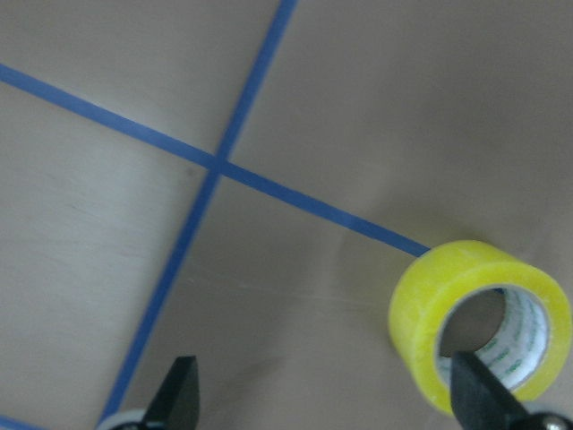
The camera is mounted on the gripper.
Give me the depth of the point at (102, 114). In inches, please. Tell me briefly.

The point at (102, 114) appears at a camera distance of 10.7 in.

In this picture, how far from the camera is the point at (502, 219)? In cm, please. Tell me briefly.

Looking through the camera, the point at (502, 219) is about 30.8 cm away.

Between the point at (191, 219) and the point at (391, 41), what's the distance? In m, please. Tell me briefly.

The 3D distance between the point at (191, 219) and the point at (391, 41) comes to 0.183 m.

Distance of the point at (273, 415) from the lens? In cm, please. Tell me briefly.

The depth of the point at (273, 415) is 32.7 cm.

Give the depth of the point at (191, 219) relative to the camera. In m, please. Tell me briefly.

The point at (191, 219) sits 0.291 m from the camera.

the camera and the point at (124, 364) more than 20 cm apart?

yep

